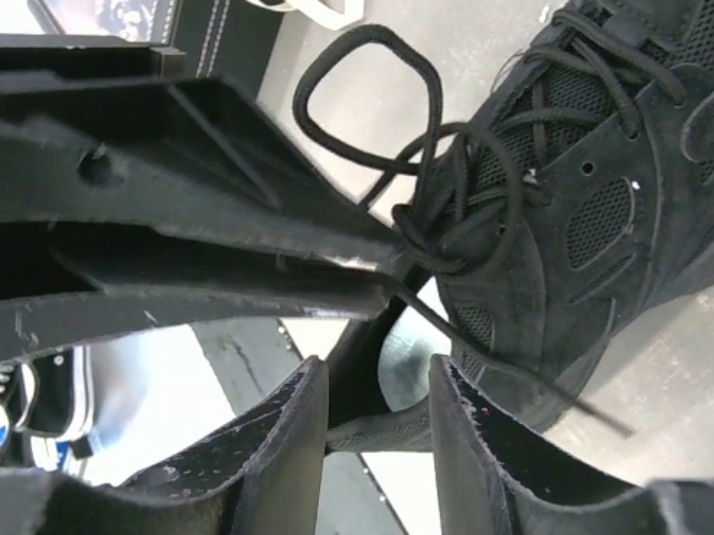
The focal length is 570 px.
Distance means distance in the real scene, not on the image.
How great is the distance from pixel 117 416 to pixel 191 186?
69.3 cm

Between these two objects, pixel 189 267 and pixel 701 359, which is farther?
pixel 701 359

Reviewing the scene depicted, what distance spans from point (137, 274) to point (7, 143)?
0.042 meters

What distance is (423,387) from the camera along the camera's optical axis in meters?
0.265

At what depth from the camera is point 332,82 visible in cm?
38.0

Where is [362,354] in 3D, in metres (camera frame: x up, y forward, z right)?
(-0.039, 0.255, 0.003)

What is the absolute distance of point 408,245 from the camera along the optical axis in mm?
177

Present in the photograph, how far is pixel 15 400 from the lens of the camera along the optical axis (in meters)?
0.741

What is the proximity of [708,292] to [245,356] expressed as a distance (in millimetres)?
364

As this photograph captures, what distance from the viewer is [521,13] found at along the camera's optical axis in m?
0.272

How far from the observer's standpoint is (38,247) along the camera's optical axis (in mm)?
142

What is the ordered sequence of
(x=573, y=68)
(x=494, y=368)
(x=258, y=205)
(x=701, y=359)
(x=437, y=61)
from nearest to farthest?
1. (x=258, y=205)
2. (x=573, y=68)
3. (x=494, y=368)
4. (x=701, y=359)
5. (x=437, y=61)

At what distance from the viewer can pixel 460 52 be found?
0.985 ft

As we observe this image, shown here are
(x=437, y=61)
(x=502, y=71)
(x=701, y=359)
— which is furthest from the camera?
(x=437, y=61)

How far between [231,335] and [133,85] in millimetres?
372

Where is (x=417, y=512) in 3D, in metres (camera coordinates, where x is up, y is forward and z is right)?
(-0.156, 0.350, 0.038)

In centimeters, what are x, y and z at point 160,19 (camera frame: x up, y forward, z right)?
(16.4, 38.6, -12.9)

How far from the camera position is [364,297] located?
0.168 metres

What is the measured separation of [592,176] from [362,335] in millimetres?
121

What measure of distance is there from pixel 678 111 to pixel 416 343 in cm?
15.1

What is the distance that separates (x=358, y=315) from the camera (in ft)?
0.539

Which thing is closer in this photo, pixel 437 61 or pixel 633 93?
pixel 633 93
